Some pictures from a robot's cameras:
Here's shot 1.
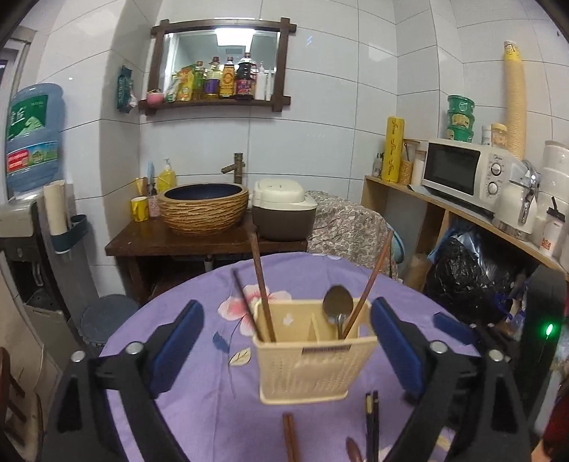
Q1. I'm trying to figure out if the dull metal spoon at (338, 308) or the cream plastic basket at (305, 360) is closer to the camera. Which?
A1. The cream plastic basket.

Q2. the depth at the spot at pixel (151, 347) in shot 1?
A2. 7.3 centimetres.

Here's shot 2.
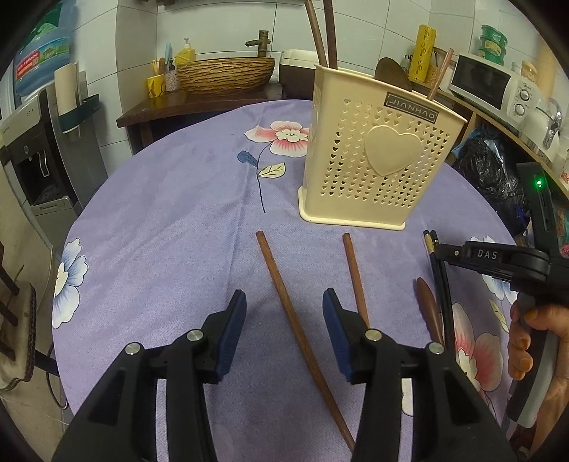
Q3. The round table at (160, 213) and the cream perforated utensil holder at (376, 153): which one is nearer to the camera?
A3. The cream perforated utensil holder.

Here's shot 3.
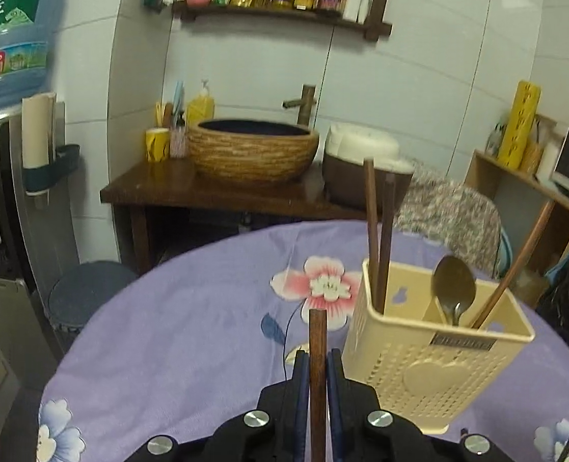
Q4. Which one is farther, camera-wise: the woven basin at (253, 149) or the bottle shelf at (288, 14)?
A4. The bottle shelf.

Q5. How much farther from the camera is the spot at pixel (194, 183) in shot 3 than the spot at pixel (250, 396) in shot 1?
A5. 55.0 centimetres.

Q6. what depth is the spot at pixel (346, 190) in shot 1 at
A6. 131.7 centimetres.

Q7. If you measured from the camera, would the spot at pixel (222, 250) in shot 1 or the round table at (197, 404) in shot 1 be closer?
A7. The round table at (197, 404) in shot 1.

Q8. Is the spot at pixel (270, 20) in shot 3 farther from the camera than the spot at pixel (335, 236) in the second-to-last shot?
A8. Yes.

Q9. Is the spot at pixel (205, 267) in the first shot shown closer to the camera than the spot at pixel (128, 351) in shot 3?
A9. No.

